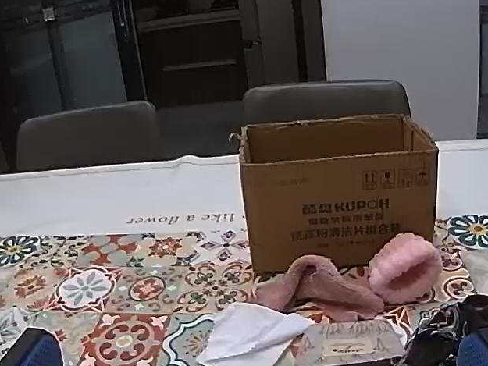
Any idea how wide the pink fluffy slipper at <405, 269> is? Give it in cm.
About 8.1 cm

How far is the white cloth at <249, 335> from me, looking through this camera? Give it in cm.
About 48.6 cm

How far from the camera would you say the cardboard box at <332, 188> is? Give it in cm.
About 53.9 cm

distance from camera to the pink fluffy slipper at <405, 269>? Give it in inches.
About 19.7 in

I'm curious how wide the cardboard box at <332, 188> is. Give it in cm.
About 22.6 cm

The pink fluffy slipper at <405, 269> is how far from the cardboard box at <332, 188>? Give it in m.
About 0.123 m

